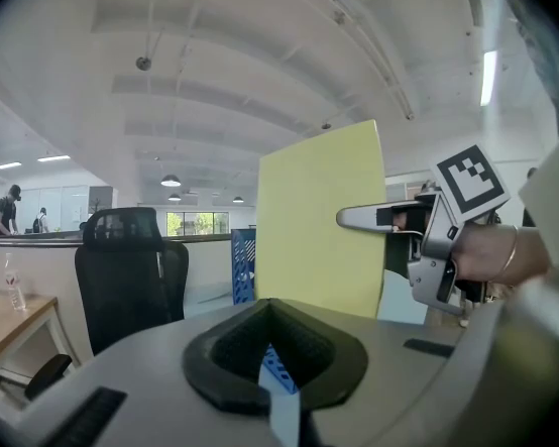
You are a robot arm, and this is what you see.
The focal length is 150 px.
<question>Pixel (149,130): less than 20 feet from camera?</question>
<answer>yep</answer>
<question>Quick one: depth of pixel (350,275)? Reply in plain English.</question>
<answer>The depth is 0.6 feet.</answer>
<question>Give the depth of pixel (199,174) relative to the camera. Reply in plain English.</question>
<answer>Looks like 16.2 feet.</answer>
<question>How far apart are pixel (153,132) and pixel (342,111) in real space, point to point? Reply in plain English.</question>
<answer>About 14.9 feet, straight-line.</answer>
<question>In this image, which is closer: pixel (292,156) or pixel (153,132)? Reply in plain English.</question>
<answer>Pixel (292,156) is nearer the lens.</answer>
